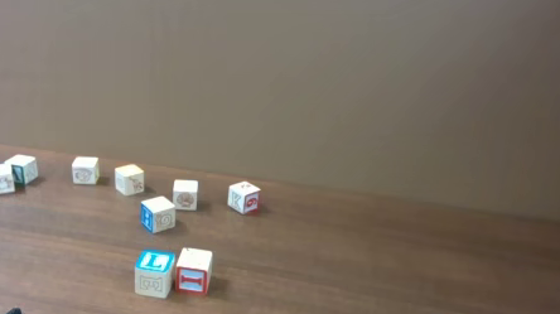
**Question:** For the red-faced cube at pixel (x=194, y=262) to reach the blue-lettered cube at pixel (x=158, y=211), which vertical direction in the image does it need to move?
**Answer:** up

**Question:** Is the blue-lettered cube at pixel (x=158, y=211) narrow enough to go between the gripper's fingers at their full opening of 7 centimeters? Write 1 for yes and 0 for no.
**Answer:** 1

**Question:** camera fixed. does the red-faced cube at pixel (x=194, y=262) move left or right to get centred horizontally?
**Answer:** right

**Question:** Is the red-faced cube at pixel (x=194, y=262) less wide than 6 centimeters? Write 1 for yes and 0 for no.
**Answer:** 1

